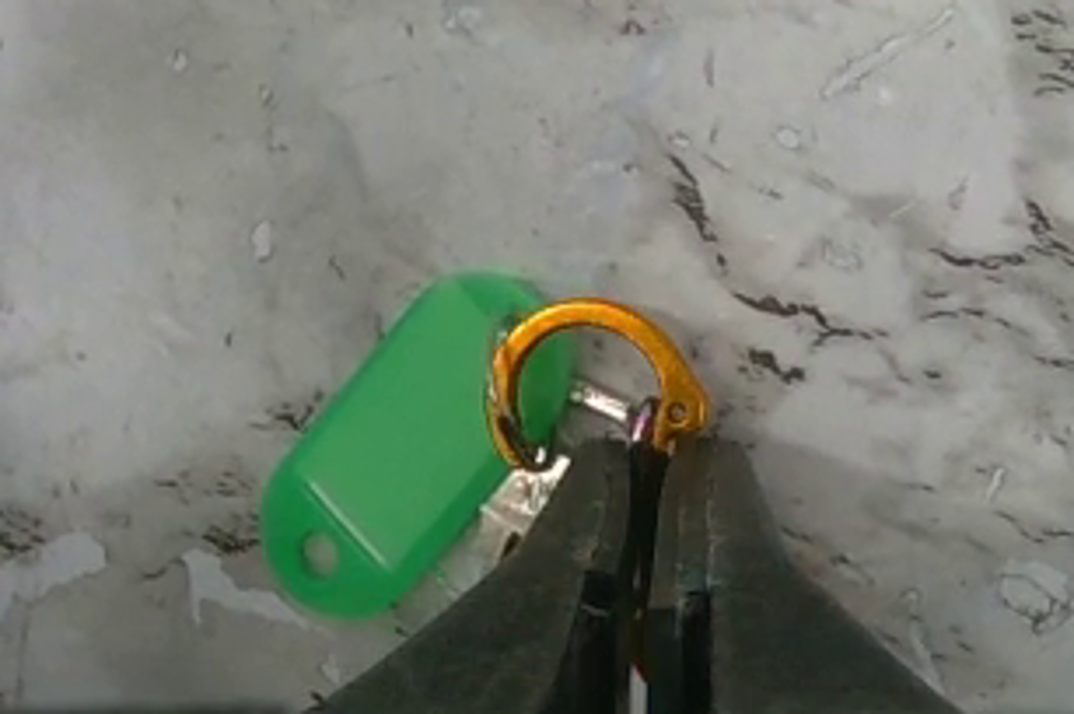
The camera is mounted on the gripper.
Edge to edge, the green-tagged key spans 2.1 cm.
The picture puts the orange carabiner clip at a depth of 15.4 cm.
